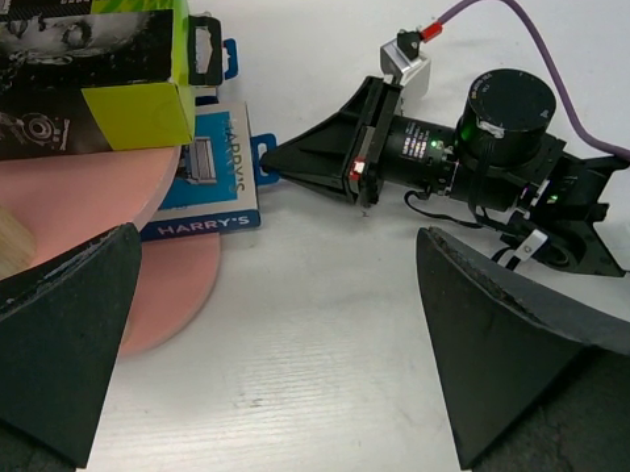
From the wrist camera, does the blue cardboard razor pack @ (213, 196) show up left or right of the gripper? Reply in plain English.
Horizontally, the blue cardboard razor pack @ (213, 196) is offset from the gripper to the left.
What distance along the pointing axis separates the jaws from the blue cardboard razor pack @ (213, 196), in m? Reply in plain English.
Along the gripper's pointing direction, the blue cardboard razor pack @ (213, 196) lies ahead of the fingertips by 0.171m.
